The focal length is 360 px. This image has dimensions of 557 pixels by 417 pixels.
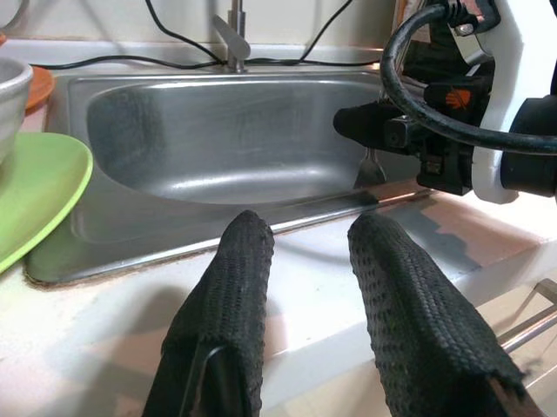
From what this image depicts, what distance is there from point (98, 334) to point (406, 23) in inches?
6.48

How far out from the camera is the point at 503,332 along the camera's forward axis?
29.0 centimetres

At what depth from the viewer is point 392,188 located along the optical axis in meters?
0.243

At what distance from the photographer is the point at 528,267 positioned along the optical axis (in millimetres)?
221

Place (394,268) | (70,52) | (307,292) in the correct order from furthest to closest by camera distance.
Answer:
(70,52), (307,292), (394,268)

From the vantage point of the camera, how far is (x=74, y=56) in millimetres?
506

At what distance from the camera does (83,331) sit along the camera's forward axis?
0.423ft

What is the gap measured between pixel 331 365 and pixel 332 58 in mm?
675

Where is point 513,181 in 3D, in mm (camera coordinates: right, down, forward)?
(106, -12, 159)

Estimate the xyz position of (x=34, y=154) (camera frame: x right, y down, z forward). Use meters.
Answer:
(-0.152, -0.032, 0.213)

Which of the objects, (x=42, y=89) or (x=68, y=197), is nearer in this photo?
(x=68, y=197)

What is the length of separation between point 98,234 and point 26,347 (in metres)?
0.063

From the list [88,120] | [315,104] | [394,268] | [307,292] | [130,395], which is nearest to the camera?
[394,268]

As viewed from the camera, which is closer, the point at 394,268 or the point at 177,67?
the point at 394,268

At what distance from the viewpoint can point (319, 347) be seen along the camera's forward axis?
14.4 centimetres

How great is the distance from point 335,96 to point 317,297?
0.520 meters

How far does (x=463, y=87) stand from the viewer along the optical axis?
16.5 cm

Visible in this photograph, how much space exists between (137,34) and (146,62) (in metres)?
0.042

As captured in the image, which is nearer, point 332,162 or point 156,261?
point 156,261

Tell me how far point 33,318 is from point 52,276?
19 millimetres

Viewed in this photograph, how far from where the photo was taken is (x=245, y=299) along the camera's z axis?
6.7 cm

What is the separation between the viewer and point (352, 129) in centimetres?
24.5

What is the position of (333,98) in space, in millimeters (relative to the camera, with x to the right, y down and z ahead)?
(90, -192, 616)
